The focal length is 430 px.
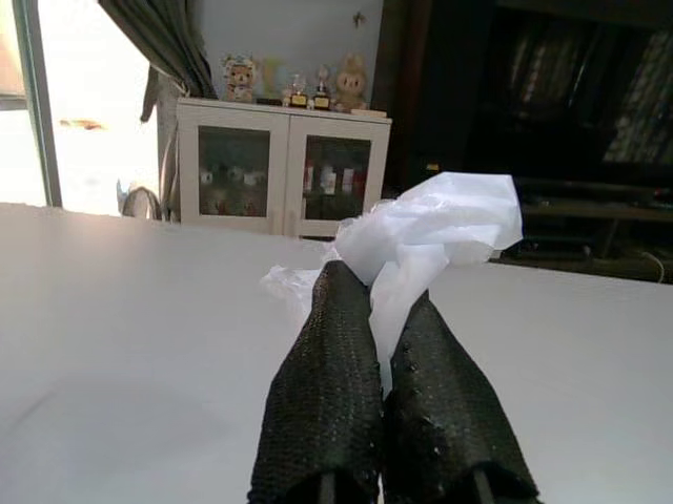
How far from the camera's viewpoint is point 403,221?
0.09 metres

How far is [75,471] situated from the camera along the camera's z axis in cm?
24.9

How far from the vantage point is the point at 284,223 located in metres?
1.24

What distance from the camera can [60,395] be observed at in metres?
0.30

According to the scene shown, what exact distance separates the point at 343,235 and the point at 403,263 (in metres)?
0.02

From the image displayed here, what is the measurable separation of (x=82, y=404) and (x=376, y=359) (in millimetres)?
310

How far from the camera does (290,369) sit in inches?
2.45

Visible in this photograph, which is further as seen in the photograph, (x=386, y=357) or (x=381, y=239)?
(x=381, y=239)

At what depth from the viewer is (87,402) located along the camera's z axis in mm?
298

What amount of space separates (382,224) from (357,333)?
1.30 inches

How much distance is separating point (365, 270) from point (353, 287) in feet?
0.04

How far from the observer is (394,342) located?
2.65 inches

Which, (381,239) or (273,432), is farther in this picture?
(381,239)

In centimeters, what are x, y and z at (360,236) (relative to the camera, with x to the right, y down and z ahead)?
(0.5, -0.2, 9.5)

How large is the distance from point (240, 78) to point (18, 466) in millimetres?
1348

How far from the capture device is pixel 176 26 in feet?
4.43

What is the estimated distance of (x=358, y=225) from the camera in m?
0.10

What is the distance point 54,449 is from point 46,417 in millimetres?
31

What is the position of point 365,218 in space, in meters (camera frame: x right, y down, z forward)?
(0.007, -0.007, 0.100)

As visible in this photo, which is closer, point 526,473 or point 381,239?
point 526,473

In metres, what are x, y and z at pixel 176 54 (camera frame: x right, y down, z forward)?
(-0.520, -0.632, 1.384)
